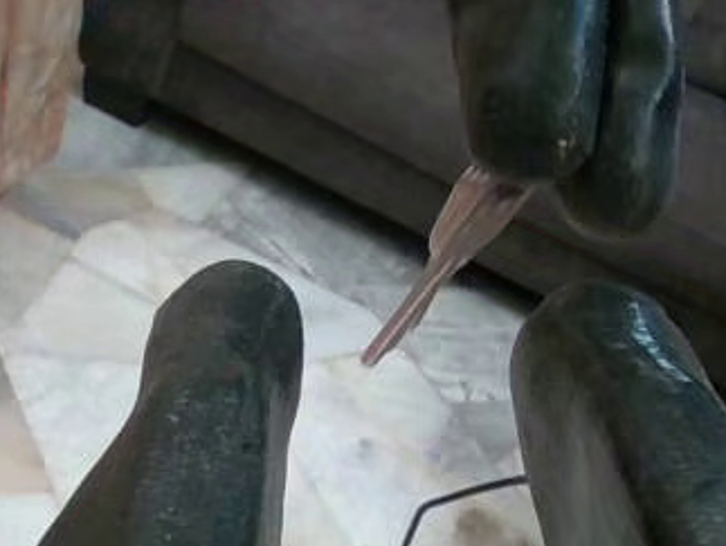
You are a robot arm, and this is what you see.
The photo places the thin metal key at pixel (434, 259) at a depth of 14.2 centimetres.
Taking depth into account, the thin metal key at pixel (434, 259) and point (21, 108) are 89.6 centimetres apart.
Point (32, 508) appears at a camera distance of 91.1 centimetres.
The distance from point (610, 16) to point (673, 97) is 1.3 centimetres.
The distance between the lens and point (610, 16) is 11.8 centimetres.
Along the optical axis, point (144, 275) is offset behind point (21, 108) by 34.3 centimetres.
The camera sees point (207, 221) at a depth of 146.1 centimetres.
In the depth comparison of point (327, 524) and point (673, 97), the closer one is point (673, 97).
